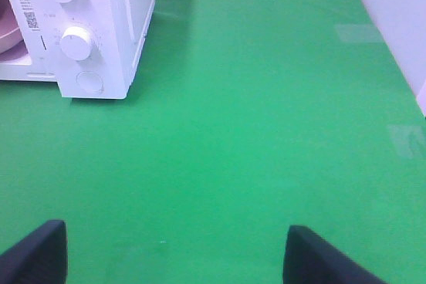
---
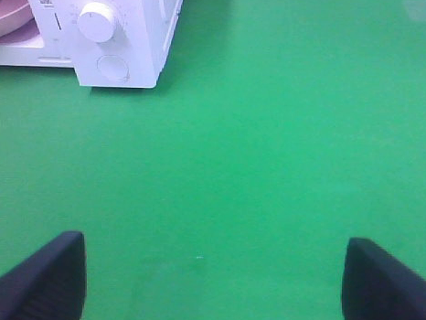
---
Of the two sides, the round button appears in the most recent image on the left.
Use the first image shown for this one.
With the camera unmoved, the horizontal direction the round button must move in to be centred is right.
